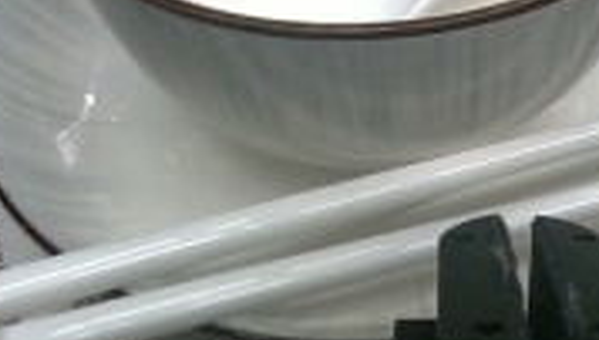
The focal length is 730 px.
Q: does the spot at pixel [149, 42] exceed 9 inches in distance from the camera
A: No
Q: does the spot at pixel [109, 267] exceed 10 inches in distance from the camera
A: No
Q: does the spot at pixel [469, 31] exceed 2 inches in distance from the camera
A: Yes
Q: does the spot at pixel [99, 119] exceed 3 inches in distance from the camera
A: Yes
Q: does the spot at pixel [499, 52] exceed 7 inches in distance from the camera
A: No
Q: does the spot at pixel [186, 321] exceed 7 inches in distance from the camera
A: No
